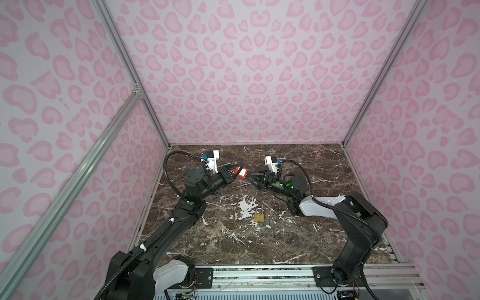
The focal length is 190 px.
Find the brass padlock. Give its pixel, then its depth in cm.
(260, 218), 89.6 cm
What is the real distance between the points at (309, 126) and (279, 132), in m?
0.186
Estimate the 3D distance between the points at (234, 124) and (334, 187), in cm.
68.1
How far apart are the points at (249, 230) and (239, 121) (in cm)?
62.7
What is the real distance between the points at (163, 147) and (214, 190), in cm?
76.7
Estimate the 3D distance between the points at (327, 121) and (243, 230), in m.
0.804
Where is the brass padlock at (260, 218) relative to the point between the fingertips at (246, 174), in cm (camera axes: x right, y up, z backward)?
6.7, -22.0, -14.9
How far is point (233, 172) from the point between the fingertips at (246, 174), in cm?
6.2
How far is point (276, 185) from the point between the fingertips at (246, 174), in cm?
12.3
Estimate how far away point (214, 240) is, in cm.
84.7
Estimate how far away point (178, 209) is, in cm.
57.3
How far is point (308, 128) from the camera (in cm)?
118.3
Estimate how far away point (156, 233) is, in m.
0.487
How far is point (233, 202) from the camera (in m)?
0.961
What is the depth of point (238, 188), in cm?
101.9
